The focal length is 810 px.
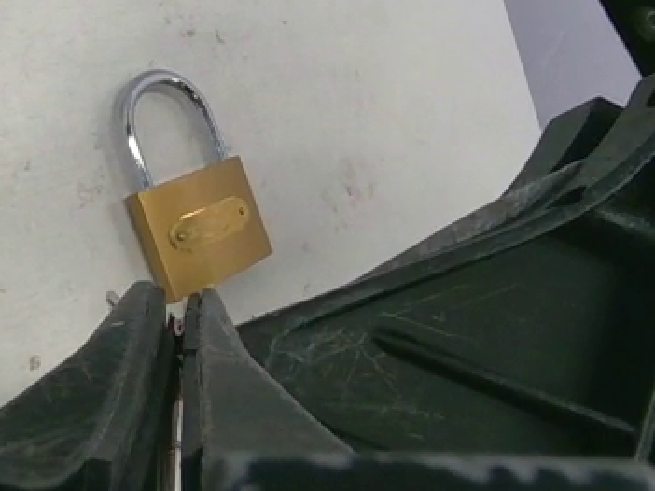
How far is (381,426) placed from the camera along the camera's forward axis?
0.511 ft

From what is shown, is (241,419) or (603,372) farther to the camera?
(603,372)

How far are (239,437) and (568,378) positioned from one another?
0.337 ft

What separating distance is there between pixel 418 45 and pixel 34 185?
0.318 metres

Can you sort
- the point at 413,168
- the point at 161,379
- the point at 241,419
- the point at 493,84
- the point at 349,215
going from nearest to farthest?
the point at 241,419
the point at 161,379
the point at 349,215
the point at 413,168
the point at 493,84

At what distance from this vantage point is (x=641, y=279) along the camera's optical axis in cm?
16.8

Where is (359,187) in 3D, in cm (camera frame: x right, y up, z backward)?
(1.7, 3.4, -47.6)

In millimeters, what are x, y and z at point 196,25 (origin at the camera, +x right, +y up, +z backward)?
(-65, 110, -394)

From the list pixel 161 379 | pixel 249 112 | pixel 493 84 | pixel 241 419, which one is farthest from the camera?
pixel 493 84

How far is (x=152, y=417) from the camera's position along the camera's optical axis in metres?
0.101

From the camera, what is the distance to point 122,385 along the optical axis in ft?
0.304

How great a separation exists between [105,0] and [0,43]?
0.201 ft

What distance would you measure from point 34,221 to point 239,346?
0.226 metres

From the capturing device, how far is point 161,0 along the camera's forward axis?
37.9cm

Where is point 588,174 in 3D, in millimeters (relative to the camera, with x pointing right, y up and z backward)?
(52, 15, -173)

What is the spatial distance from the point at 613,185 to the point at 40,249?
22.4cm

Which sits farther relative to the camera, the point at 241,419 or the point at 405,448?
the point at 405,448

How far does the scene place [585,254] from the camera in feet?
0.555

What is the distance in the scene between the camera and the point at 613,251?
168 mm

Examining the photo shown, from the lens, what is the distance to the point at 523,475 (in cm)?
3.5

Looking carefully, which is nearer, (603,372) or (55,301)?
(603,372)

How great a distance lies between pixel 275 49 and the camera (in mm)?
436

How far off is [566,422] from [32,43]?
0.846 ft
